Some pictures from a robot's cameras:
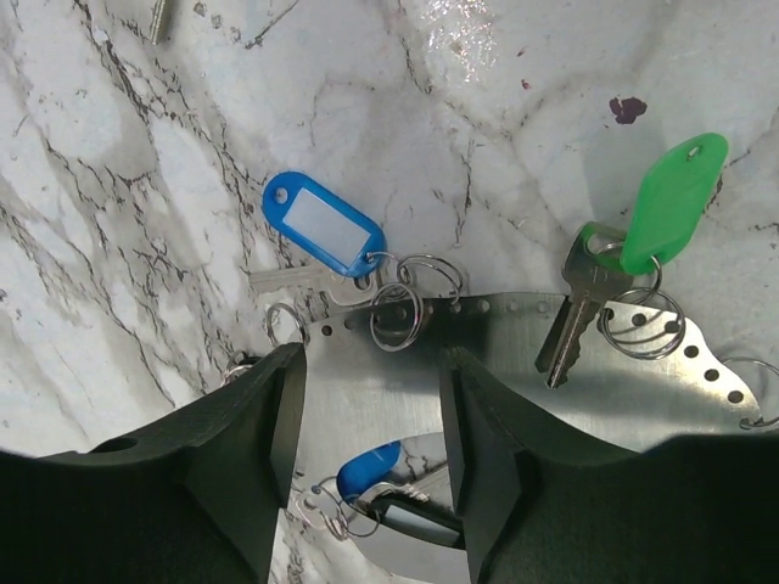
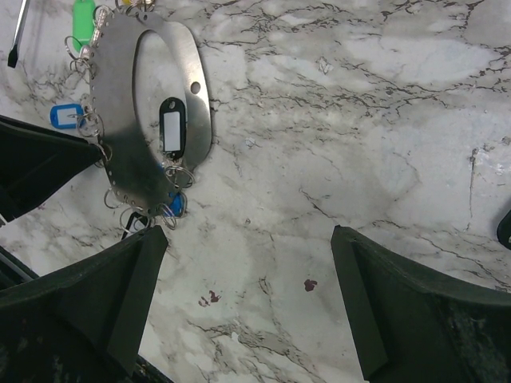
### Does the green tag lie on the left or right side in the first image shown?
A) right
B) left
A)

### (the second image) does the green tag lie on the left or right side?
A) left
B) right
A)

